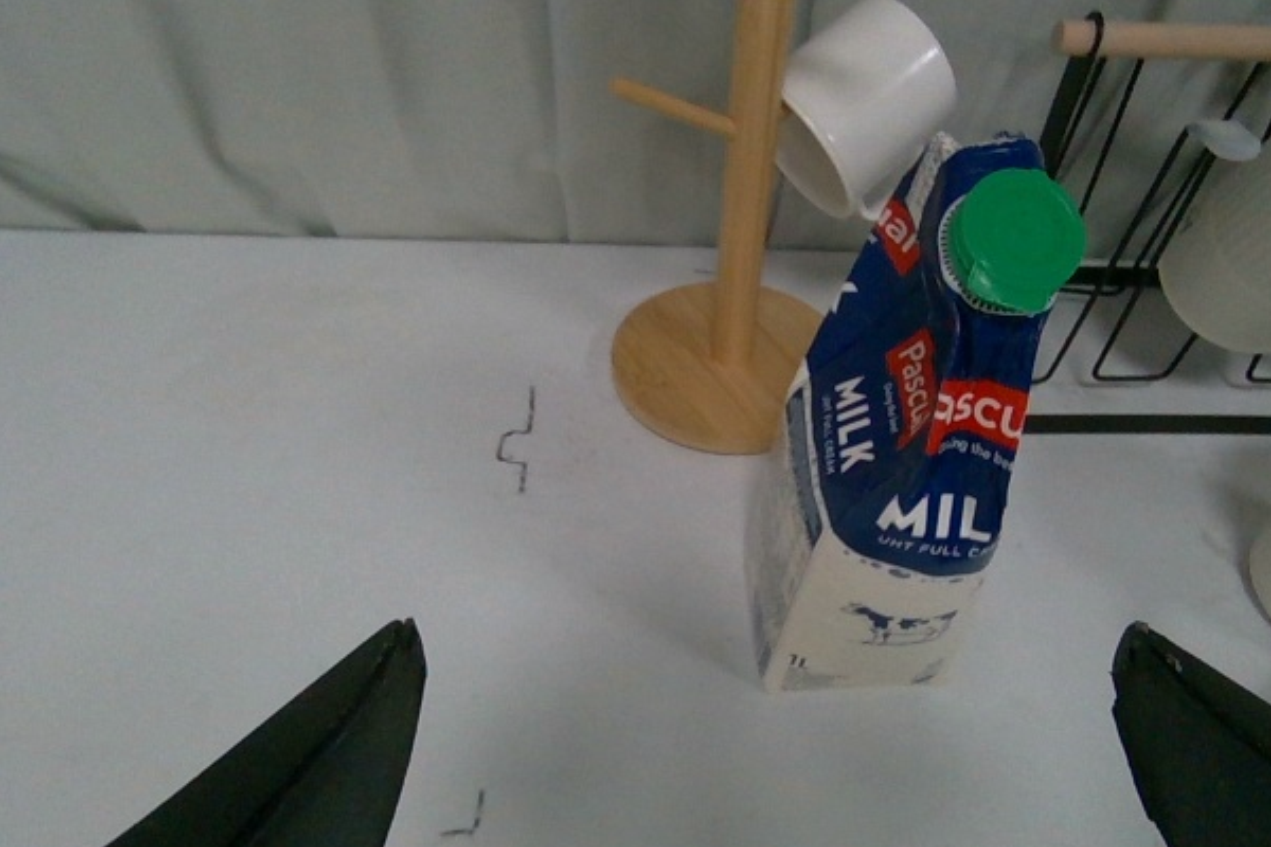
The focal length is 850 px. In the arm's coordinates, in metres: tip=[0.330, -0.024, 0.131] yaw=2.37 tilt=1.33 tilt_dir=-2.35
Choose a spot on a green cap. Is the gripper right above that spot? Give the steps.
Green cap: pixel (1017, 231)
Going straight down, the gripper lands: below the picture
Offset right in the picture ≈ 0.065 m
Offset up in the picture ≈ 0.107 m
Picture right, in the arm's axes = (cos(yaw), sin(yaw)) = (cos(2.37), sin(2.37)) = (-0.717, 0.697)
Picture up, in the arm's axes = (-sin(yaw), cos(yaw)) = (-0.697, -0.717)
Move = offset right · picture right + offset up · picture up = 0.065 · (-0.717, 0.697) + 0.107 · (-0.697, -0.717) = (-0.121, -0.031) m
Target = tip + move = (0.330, -0.024) + (-0.121, -0.031) = (0.209, -0.055) m
Length of the move = √((-0.121)² + (-0.031)²) = 0.125 m
Lined up (within 0.02 m)? 0.125 ≥ 0.02, so no
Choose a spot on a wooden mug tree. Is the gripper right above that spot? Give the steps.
Wooden mug tree: pixel (706, 354)
Going straight down, the gripper lands: below the picture
Offset right in the picture ≈ 0.017 m
Offset up in the picture ≈ 0.292 m
Picture right, in the arm's axes = (cos(yaw), sin(yaw)) = (cos(2.37), sin(2.37)) = (-0.717, 0.697)
Picture up, in the arm's axes = (-sin(yaw), cos(yaw)) = (-0.697, -0.717)
Move = offset right · picture right + offset up · picture up = 0.017 · (-0.717, 0.697) + 0.292 · (-0.697, -0.717) = (-0.216, -0.198) m
Target = tip + move = (0.330, -0.024) + (-0.216, -0.198) = (0.114, -0.222) m
Length of the move = √((-0.216)² + (-0.198)²) = 0.293 m
Lined up (within 0.02 m)? 0.293 ≥ 0.02, so no
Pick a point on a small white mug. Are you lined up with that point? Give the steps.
Small white mug: pixel (871, 89)
Going straight down, the gripper lands: below the picture
Offset right in the picture ≈ 0.071 m
Offset up in the picture ≈ 0.284 m
Picture right, in the arm's axes = (cos(yaw), sin(yaw)) = (cos(2.37), sin(2.37)) = (-0.717, 0.697)
Picture up, in the arm's axes = (-sin(yaw), cos(yaw)) = (-0.697, -0.717)
Move = offset right · picture right + offset up · picture up = 0.071 · (-0.717, 0.697) + 0.284 · (-0.697, -0.717) = (-0.249, -0.154) m
Target = tip + move = (0.330, -0.024) + (-0.249, -0.154) = (0.081, -0.178) m
Length of the move = √((-0.249)² + (-0.154)²) = 0.293 m
Lined up (within 0.02 m)? 0.293 ≥ 0.02, so no
